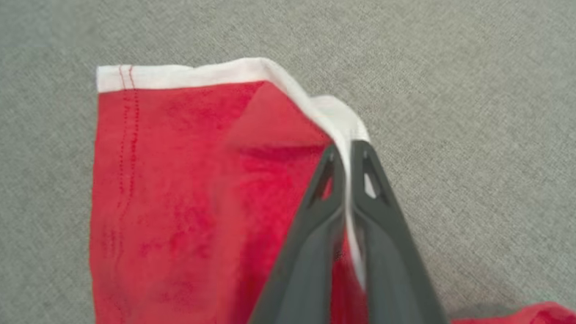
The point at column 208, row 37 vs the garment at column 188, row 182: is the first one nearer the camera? No
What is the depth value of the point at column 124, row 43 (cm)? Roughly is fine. 21
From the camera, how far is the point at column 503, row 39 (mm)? 204
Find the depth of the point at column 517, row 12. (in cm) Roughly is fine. 21
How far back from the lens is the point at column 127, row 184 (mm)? 178
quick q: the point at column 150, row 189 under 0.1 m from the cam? No
